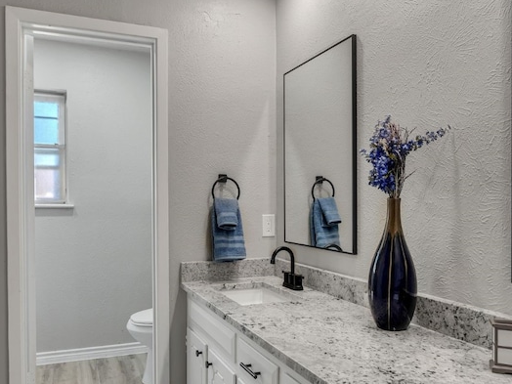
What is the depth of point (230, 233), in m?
2.562
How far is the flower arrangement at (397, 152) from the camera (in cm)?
156.0
